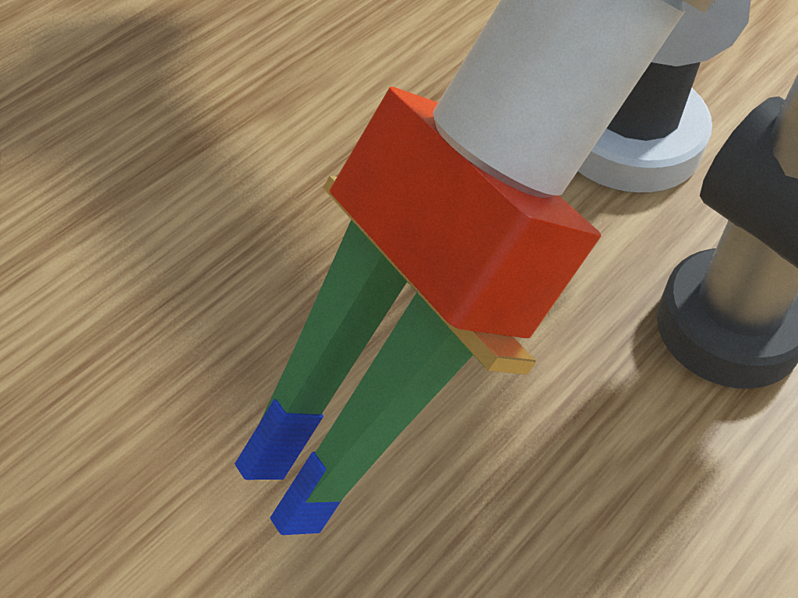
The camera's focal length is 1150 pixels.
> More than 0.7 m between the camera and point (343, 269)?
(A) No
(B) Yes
(A)
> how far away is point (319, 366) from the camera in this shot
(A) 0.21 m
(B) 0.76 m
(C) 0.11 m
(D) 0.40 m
(D)
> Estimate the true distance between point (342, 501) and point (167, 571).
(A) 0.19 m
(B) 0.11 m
(B)
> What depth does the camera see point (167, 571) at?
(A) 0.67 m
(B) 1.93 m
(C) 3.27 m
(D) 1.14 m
(A)
